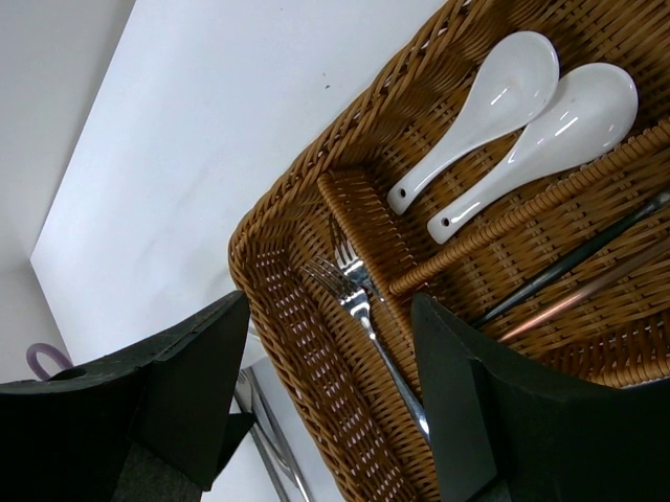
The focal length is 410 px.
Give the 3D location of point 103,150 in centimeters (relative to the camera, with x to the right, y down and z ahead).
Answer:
(-32.9, -13.4, 55.6)

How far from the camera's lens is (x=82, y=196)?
2.051ft

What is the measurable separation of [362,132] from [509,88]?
8.2 cm

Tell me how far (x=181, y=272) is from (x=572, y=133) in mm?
434

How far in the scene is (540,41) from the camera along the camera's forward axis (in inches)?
7.63

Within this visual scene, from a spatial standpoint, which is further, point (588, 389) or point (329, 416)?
point (329, 416)

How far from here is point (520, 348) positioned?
0.262 m

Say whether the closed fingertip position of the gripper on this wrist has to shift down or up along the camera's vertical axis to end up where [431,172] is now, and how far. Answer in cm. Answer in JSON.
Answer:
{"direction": "up", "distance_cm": 6.7}

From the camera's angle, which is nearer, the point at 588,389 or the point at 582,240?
the point at 588,389

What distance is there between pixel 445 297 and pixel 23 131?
595 mm

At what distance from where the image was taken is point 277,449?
44.9 cm

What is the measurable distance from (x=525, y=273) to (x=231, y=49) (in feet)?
1.029

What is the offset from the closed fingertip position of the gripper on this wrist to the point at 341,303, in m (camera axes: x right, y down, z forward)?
(0.004, 0.026, 0.183)

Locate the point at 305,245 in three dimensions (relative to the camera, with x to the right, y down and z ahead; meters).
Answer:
(-0.033, -0.002, 0.350)

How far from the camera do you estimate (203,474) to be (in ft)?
0.337

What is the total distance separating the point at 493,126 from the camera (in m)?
0.232

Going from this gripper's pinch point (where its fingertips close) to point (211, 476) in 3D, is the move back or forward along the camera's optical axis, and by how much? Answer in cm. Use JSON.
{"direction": "back", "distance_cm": 4.0}

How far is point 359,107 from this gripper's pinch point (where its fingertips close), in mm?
132

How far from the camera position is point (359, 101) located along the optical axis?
23.3cm

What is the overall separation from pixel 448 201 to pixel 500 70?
85 mm

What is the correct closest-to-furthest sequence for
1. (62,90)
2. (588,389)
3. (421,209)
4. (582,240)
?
(588,389)
(582,240)
(421,209)
(62,90)

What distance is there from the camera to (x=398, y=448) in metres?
0.335

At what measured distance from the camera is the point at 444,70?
224mm

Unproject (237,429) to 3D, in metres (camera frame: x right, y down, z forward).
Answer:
(-0.115, 0.195, 0.439)

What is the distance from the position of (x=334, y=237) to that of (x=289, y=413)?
0.216m

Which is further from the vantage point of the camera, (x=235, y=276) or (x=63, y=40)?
(x=63, y=40)

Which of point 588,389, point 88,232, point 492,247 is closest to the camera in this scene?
point 588,389
